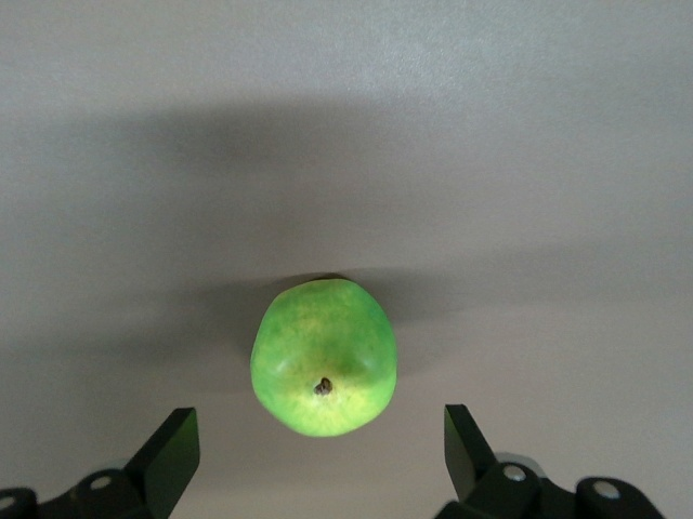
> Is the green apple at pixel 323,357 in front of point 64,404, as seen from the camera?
yep
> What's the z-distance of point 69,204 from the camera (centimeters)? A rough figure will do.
23
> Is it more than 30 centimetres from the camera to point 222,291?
nope
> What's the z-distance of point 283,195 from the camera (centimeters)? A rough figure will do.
23
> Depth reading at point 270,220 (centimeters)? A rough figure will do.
23
